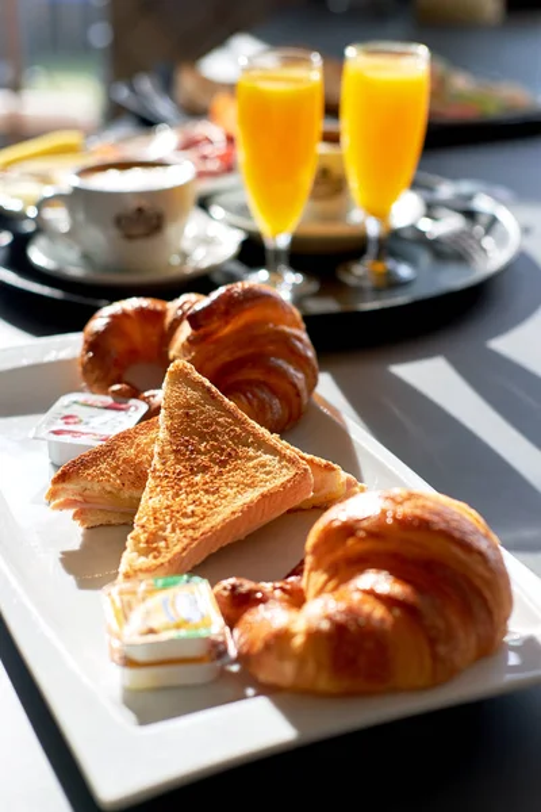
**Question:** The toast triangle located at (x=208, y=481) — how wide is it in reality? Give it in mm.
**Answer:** Approx. 84mm

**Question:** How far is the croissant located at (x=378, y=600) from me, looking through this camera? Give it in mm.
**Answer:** Approx. 668mm

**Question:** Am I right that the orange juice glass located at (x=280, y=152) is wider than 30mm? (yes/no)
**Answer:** Yes

